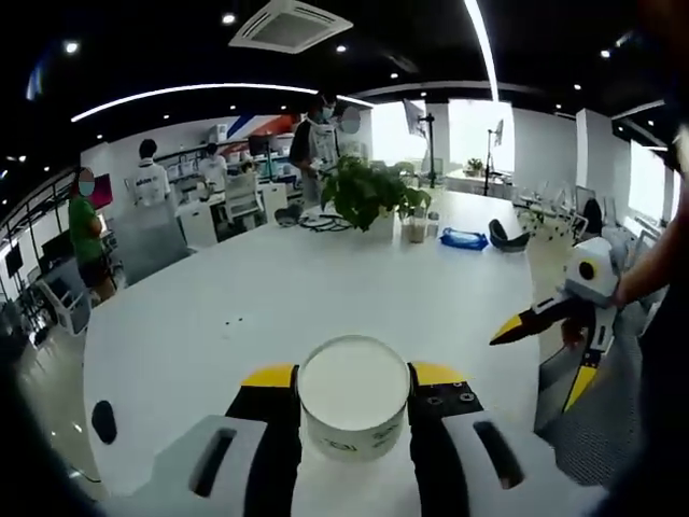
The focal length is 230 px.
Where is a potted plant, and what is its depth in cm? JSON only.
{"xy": [367, 191], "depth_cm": 69.3}
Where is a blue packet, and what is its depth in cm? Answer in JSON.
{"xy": [453, 237], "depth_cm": 75.3}
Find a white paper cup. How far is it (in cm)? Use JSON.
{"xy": [352, 381], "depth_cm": 8.9}
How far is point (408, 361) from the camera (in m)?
0.348
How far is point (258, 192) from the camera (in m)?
2.926
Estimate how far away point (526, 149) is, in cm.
348.7
